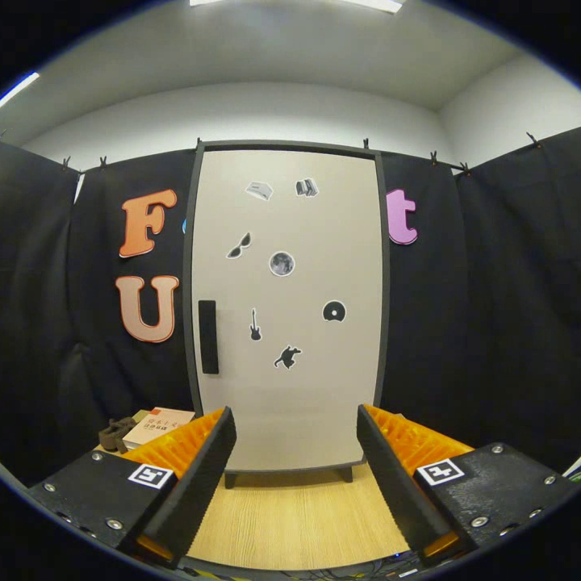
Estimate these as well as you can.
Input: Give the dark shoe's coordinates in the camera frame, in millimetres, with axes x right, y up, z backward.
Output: (-546, -470, -578)
